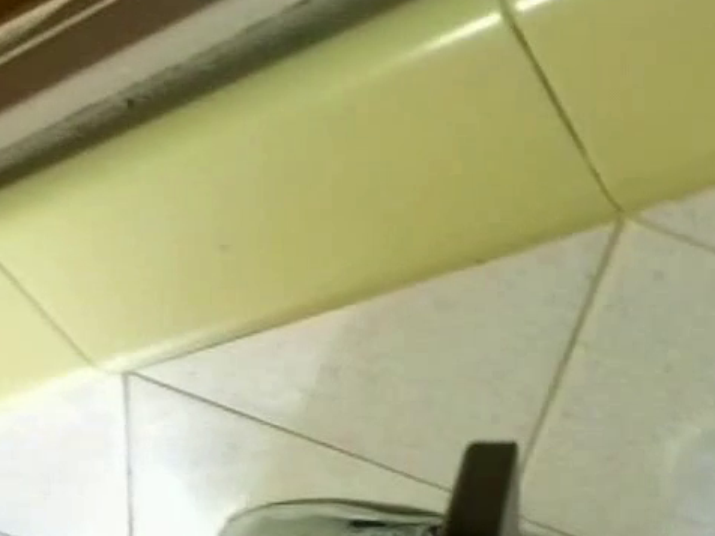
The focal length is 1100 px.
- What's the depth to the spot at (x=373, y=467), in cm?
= 30.6
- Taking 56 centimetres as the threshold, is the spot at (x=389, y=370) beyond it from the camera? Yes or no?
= no
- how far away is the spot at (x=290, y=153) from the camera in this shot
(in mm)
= 241
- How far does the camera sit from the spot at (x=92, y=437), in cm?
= 34.3
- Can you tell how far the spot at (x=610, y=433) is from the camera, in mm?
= 265
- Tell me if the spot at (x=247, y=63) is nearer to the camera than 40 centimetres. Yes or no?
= yes
